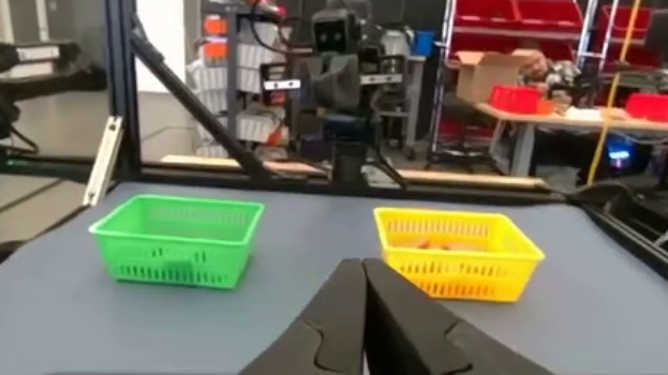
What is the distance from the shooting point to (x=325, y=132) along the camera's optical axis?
74.2 cm

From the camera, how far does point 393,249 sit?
1.430 feet

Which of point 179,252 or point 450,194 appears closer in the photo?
point 179,252

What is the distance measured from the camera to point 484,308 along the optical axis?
455 millimetres

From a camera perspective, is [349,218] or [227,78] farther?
[227,78]

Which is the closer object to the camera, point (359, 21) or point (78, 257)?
point (78, 257)

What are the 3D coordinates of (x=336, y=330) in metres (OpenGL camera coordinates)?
(0.000, -0.021, -0.070)

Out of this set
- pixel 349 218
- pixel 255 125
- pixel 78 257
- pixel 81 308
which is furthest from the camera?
pixel 255 125

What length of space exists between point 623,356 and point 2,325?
514mm

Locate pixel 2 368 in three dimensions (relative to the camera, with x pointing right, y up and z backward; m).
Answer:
(-0.239, -0.130, -0.326)

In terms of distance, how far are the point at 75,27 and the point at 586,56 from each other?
433.3 centimetres

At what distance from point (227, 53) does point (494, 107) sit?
60.53 inches

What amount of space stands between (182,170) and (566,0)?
436.6 centimetres

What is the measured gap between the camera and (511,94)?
8.286 feet

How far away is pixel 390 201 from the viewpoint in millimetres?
736

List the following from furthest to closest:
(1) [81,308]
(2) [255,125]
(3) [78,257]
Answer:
(2) [255,125] → (3) [78,257] → (1) [81,308]

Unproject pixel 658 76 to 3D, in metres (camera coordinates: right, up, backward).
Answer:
(2.295, 0.782, -3.461)

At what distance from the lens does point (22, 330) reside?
0.37m

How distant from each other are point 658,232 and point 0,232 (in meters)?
3.65

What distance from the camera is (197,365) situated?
348 mm

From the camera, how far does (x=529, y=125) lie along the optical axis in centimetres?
268.7

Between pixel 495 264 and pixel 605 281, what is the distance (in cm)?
17.5

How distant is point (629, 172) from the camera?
3.63m
